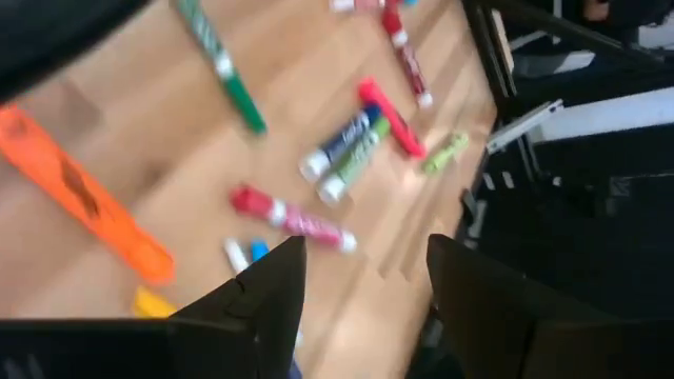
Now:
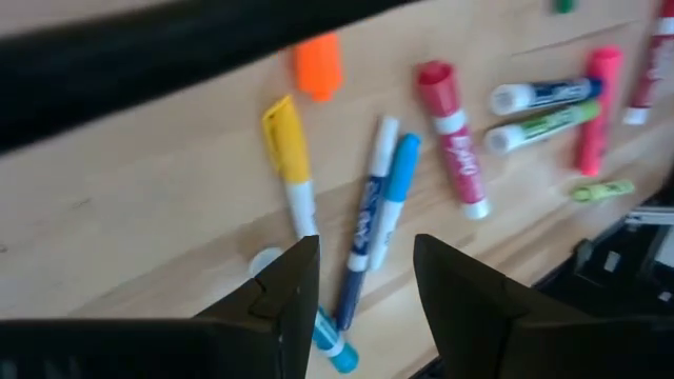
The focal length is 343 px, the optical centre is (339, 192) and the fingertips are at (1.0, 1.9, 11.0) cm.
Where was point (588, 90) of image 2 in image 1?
[367, 118]
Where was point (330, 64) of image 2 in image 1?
[149, 255]
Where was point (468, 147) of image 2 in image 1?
[301, 219]
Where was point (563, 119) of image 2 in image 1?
[366, 144]
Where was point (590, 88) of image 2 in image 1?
[367, 117]
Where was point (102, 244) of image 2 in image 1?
out of view
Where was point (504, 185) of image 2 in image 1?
[361, 210]
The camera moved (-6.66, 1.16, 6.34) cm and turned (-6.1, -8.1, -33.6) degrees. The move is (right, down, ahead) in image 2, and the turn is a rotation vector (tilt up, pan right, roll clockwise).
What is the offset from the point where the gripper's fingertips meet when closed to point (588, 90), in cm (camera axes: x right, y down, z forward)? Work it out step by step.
In image 1: (367, 118)
Lens distortion: small
With the camera's turn undone = (367, 118) rotated by (6.1, 8.1, 33.6) degrees = (465, 122)
Parallax in x = 465 − 588 = -123 px
Pixels from centre = 465 − 339 = 126 px
Depth = (focal length × move right − pixels from centre × move ahead) / parallax = (343 × (-6.66) − 126 × 6.34) / (-123) = (-2284.38 − 798.84) / (-123) = -3083.22 / (-123) = 25.1 cm
Right of the camera ≈ 18.5 cm
Down from the camera ≈ -7.6 cm
Offset = (right, down, depth) − fingertips = (18.5, -7.6, 25.1) − (1.0, 1.9, 11.0) = (17.5, -9.5, 14.1) cm
Between the fingers? no
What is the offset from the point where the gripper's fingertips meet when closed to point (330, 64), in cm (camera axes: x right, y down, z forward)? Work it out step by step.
In image 1: (149, 255)
Lens distortion: small
With the camera's turn undone = (149, 255) rotated by (6.1, 8.1, 33.6) degrees = (213, 122)
Parallax in x = 213 − 330 = -117 px
Pixels from centre = 213 − 339 = -126 px
Depth = (focal length × move right − pixels from centre × move ahead) / parallax = (343 × (-6.66) − (-126) × 6.34) / (-117) = (-2284.38 − (-798.84)) / (-117) = -1485.54 / (-117) = 12.7 cm
Right of the camera = (x − centre x) × depth / focal length = (330 − 339) × 12.7 / 343 = -0.3 cm
Down from the camera = (y − centre y) × depth / focal length = (64 − 192) × 12.7 / 343 = -4.7 cm
Offset = (right, down, depth) − fingertips = (-0.3, -4.7, 12.7) − (1.0, 1.9, 11.0) = (-1.3, -6.6, 1.7) cm
Between the fingers? no
